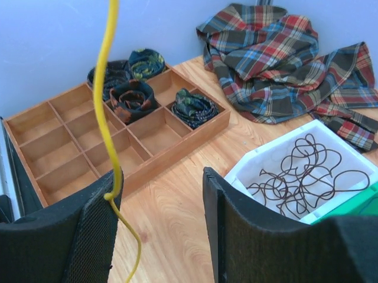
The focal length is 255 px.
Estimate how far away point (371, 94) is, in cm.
53.4
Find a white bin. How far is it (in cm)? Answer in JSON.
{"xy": [268, 150], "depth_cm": 37.3}
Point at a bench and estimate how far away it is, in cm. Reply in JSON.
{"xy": [185, 227], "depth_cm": 38.1}
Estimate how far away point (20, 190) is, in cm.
44.9
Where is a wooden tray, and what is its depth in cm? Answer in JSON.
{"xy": [191, 141], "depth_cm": 44.5}
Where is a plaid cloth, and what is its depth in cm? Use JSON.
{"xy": [280, 59], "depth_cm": 54.7}
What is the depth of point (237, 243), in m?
0.066
